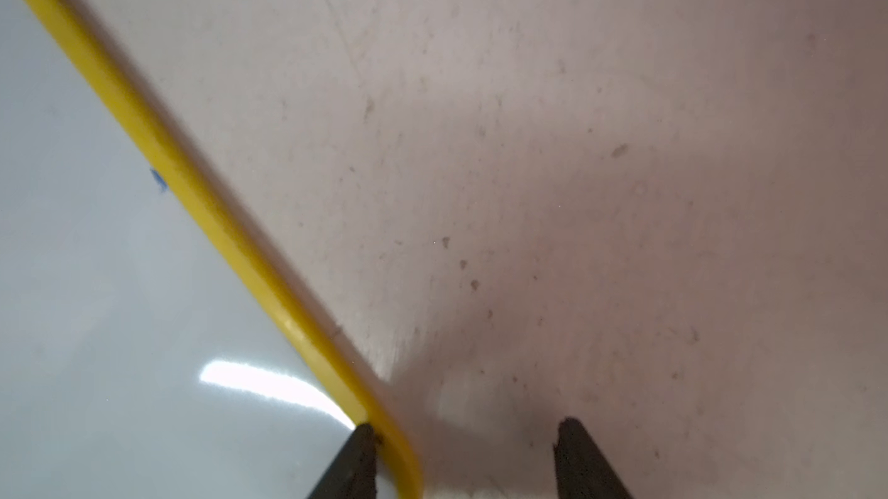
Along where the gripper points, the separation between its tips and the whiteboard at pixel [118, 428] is 8 millimeters.
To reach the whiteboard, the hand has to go left.
